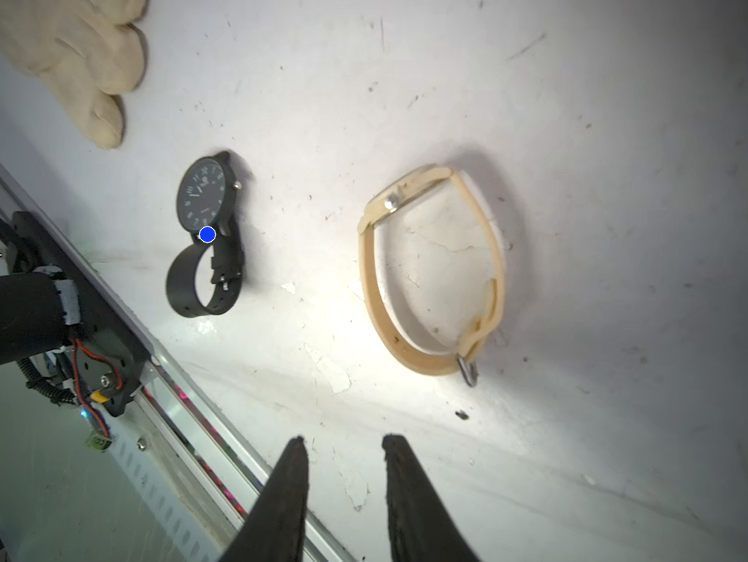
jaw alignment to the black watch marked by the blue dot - Left 7 centimetres, then up 3 centimetres.
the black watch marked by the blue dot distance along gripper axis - 10 centimetres.
